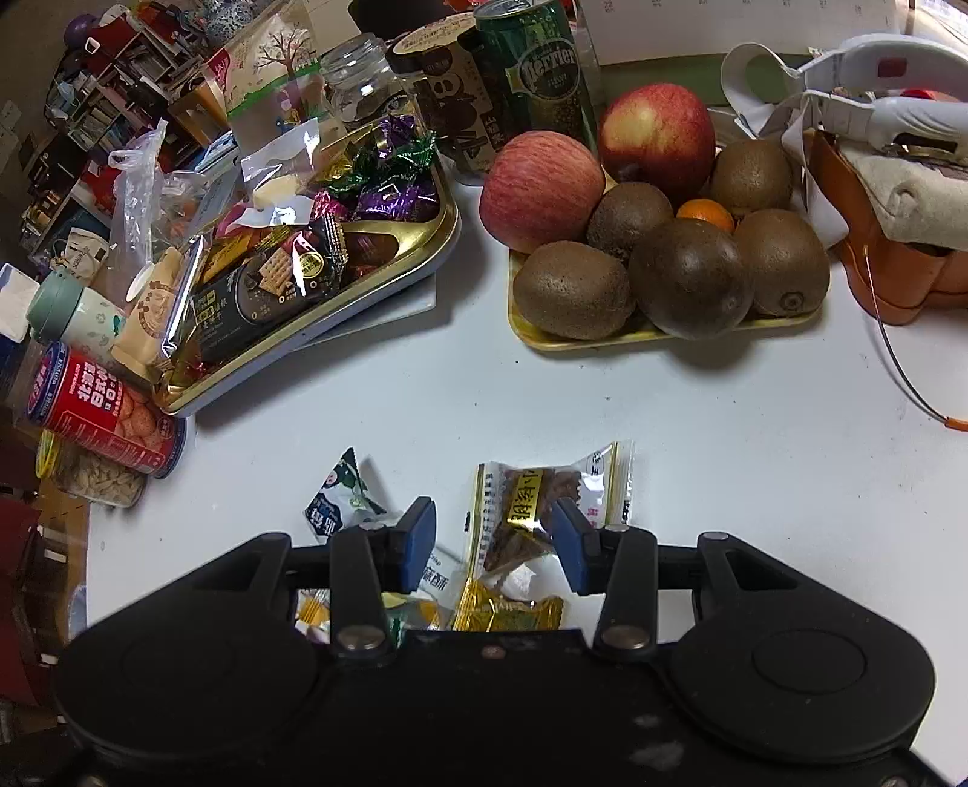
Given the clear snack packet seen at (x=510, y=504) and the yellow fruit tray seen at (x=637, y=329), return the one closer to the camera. clear snack packet
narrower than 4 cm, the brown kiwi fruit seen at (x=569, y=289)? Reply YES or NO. NO.
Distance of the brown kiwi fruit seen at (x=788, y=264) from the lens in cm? 18.1
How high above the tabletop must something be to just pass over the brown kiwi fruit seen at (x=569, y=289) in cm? 5.1
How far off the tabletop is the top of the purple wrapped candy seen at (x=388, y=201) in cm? 7.1
